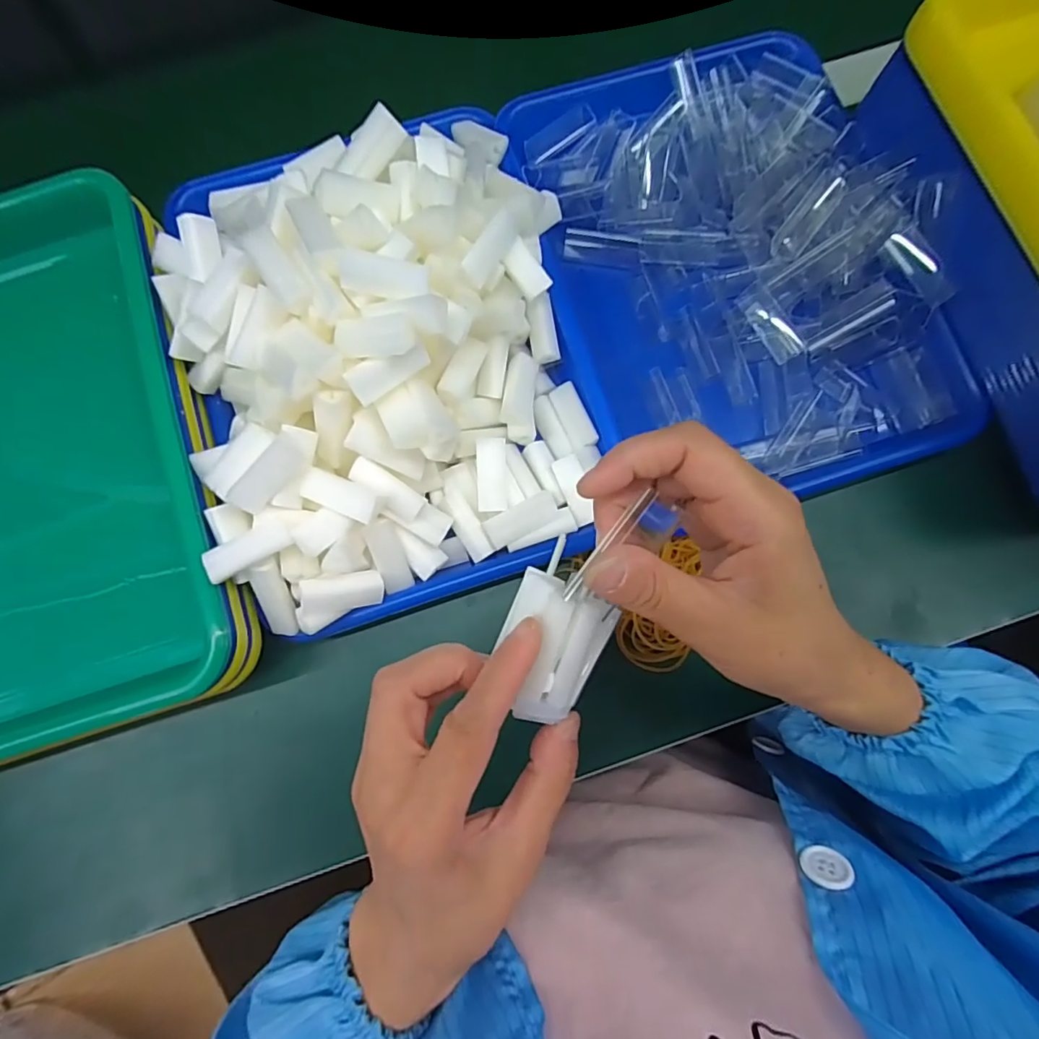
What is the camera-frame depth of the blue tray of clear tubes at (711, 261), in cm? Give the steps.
Edges: (683, 55), (822, 489)
Actual size parallel to the image plane ≈ 31.1 cm
Size in the image = √((822 − 683)² + (489 − 55)²) = 456 px
Focal length ≈ 540 px
Depth = focal length × actual size / size in the image = 540 × 31.1 / 456 = 36.8 cm
